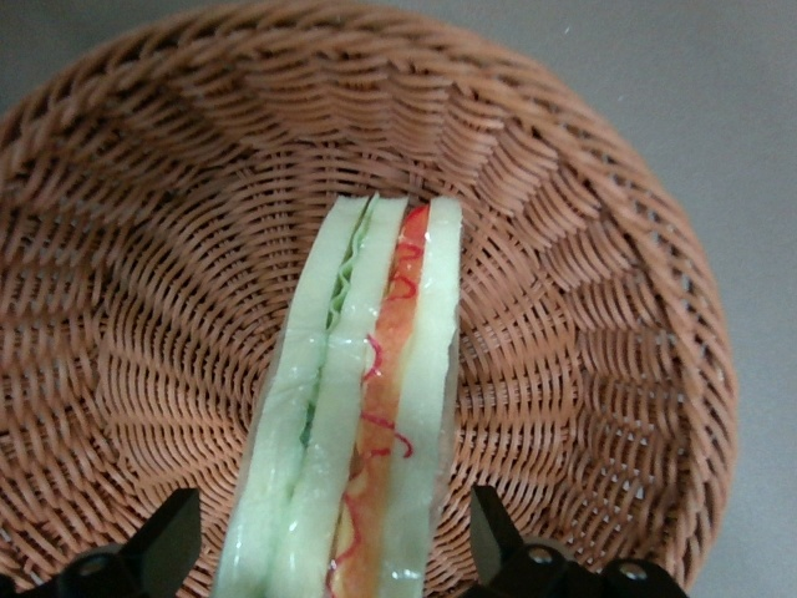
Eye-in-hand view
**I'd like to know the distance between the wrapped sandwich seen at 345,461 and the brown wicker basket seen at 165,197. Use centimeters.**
They're about 13.4 cm apart.

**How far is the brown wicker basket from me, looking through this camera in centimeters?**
Roughly 19.3 cm from the viewpoint.

